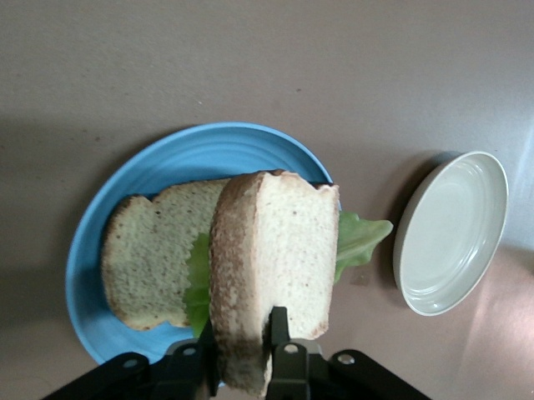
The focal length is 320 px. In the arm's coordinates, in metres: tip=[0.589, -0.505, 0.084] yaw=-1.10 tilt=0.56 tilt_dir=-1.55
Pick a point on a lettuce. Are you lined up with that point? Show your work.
Lettuce: pixel (360, 235)
Going straight down, the gripper lands at: (207, 271)
Error right in the picture: about 0.107 m
Error up in the picture: about 0.013 m
Picture right, in the arm's axes = (cos(yaw), sin(yaw)) = (cos(-1.10), sin(-1.10)) = (0.454, -0.891)
Picture up, in the arm's axes = (-sin(yaw), cos(yaw)) = (0.891, 0.454)
Move = error right * picture right + error up * picture up = 0.107 * (0.454, -0.891) + 0.013 * (0.891, 0.454) = (0.060, -0.089) m
Goal = tip + move = (0.589, -0.505) + (0.060, -0.089) = (0.649, -0.594) m
Distance to move = sqrt(0.060^2 + (-0.089)^2) = 0.107 m
Lined up (within 0.02 m)? 0.107 >= 0.02, so no
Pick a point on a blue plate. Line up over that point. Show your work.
Blue plate: pixel (223, 149)
Going straight down, the gripper lands at: (207, 271)
Error right in the picture: about 0.025 m
Error up in the picture: about 0.077 m
Picture right, in the arm's axes = (cos(yaw), sin(yaw)) = (cos(-1.10), sin(-1.10)) = (0.454, -0.891)
Picture up, in the arm's axes = (-sin(yaw), cos(yaw)) = (0.891, 0.454)
Move = error right * picture right + error up * picture up = 0.025 * (0.454, -0.891) + 0.077 * (0.891, 0.454) = (0.080, 0.013) m
Goal = tip + move = (0.589, -0.505) + (0.080, 0.013) = (0.669, -0.492) m
Distance to move = sqrt(0.080^2 + 0.013^2) = 0.081 m
Lined up to begin with (within 0.02 m)? 0.081 >= 0.02, so no
